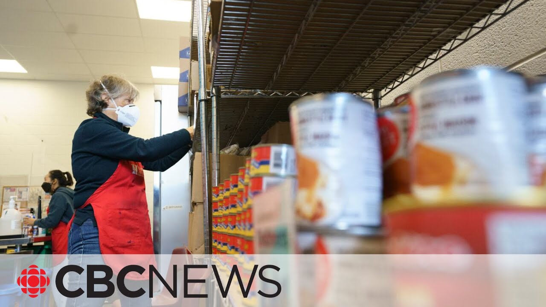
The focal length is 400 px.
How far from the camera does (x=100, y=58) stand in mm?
5488

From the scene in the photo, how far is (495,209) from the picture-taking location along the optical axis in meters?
0.29

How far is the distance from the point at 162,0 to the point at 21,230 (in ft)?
8.61

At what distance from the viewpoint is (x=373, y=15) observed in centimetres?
107

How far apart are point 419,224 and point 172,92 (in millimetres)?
3969

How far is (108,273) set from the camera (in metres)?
1.76

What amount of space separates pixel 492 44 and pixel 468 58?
0.39 feet

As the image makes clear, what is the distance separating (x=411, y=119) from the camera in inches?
16.7

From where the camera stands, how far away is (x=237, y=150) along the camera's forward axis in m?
2.23

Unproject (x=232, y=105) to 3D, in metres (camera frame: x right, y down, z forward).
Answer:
(-0.20, -0.24, 2.00)

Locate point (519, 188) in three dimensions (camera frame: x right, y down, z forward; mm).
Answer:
(194, 27, 314)

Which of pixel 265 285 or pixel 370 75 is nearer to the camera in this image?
pixel 265 285

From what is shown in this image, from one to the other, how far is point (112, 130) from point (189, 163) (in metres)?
1.94

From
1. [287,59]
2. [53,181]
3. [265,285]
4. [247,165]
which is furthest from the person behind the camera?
[53,181]

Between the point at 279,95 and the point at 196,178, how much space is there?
29.9 inches

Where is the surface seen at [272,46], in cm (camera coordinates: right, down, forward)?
(0, -35, 128)

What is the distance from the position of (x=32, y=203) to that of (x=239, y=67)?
5.71 meters

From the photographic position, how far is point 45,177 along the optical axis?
16.7ft

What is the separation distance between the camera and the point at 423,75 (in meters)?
1.71

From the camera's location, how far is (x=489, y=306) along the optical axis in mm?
276

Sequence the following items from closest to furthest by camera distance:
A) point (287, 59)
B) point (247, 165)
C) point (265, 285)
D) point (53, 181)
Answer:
point (265, 285)
point (247, 165)
point (287, 59)
point (53, 181)

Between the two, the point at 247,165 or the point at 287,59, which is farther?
the point at 287,59

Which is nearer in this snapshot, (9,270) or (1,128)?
(9,270)
